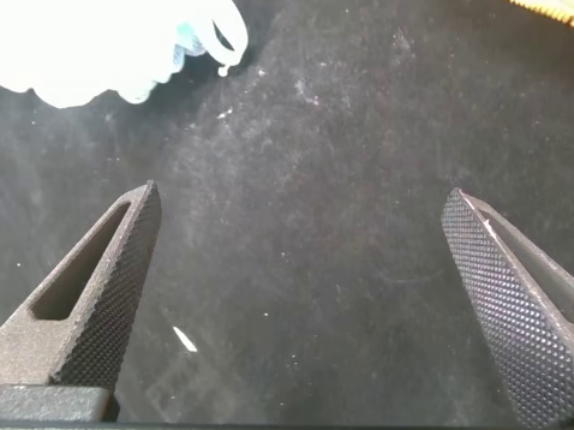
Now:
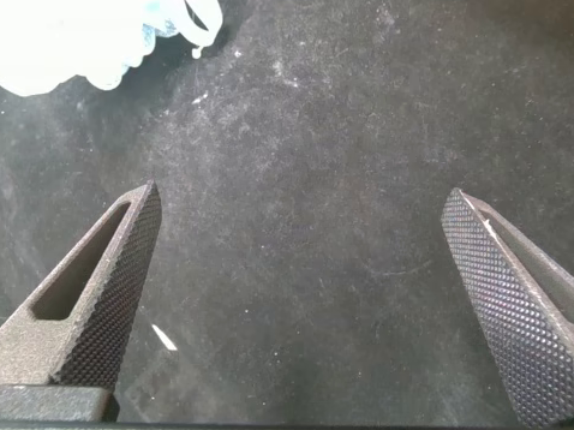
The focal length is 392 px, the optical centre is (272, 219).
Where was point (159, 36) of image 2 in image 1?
[187, 55]
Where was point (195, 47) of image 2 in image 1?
[221, 66]
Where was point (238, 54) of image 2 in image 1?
[262, 73]
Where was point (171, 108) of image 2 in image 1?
[196, 122]
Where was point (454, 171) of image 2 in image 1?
[465, 186]
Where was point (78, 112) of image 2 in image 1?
[107, 124]
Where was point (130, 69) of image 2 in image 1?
[158, 84]
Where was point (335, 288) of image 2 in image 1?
[351, 295]
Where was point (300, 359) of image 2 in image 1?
[317, 362]
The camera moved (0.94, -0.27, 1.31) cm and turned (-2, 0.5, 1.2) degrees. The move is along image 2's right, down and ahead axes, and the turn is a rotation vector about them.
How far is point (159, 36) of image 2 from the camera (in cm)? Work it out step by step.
Same point in image 1: (187, 55)
Lens distortion: small
Corrected for the turn = (187, 55) rotated by (2, -0.5, -1.2) degrees = (178, 40)
Shift in x = 178 - 159 = 19 px
Pixels from centre = 178 - 272 = -94 px
Depth = (focal length × move right - pixels from centre × move ahead) / shift = (392 × 0.94 - (-94) × 1.31) / 19 = (368.48 - (-123.14)) / 19 = 491.62 / 19 = 25.9 cm
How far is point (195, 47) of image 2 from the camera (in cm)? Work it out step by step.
Same point in image 1: (221, 66)
Lens distortion: small
Corrected for the turn = (221, 66) rotated by (2, -0.5, -1.2) degrees = (213, 51)
Shift in x = 213 - 195 = 18 px
Pixels from centre = 213 - 272 = -59 px
Depth = (focal length × move right - pixels from centre × move ahead) / shift = (392 × 0.94 - (-59) × 1.31) / 18 = (368.48 - (-77.29)) / 18 = 445.77 / 18 = 24.8 cm
